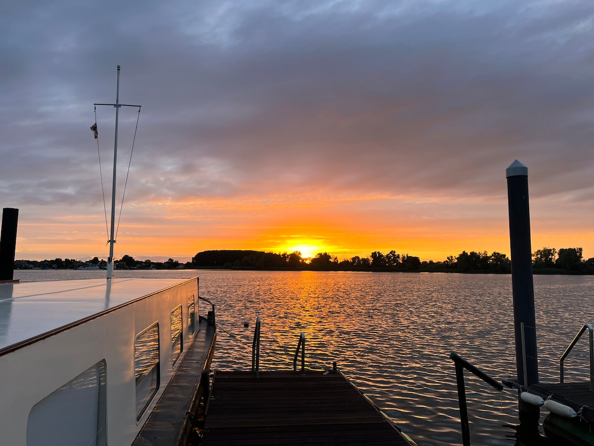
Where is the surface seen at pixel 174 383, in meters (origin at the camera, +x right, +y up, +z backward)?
(-2.83, -3.70, -9.42)

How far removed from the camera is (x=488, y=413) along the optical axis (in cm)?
1137

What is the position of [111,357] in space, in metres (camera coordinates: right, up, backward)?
(-2.31, -1.67, -5.09)

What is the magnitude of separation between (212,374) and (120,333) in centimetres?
942

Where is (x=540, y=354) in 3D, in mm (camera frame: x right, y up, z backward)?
(11045, -5944, -18531)

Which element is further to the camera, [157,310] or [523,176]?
[523,176]

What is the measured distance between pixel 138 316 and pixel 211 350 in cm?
845

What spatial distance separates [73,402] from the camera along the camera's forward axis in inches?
158

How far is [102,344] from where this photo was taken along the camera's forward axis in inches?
188

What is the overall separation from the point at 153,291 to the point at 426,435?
24.1 ft

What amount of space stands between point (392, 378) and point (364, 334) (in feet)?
30.4

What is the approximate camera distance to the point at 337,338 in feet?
74.2

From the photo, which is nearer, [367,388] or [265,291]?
[367,388]

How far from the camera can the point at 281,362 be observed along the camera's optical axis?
16.9 meters

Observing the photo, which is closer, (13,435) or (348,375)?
(13,435)

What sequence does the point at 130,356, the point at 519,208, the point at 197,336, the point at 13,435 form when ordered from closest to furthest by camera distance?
the point at 13,435 → the point at 130,356 → the point at 519,208 → the point at 197,336

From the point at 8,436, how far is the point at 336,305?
133ft

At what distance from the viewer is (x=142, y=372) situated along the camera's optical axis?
23.0 ft

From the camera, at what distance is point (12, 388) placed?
289 cm

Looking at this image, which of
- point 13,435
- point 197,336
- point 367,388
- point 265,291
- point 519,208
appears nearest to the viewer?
point 13,435

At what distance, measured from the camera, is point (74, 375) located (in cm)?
397

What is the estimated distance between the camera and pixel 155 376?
320 inches

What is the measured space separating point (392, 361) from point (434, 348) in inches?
152
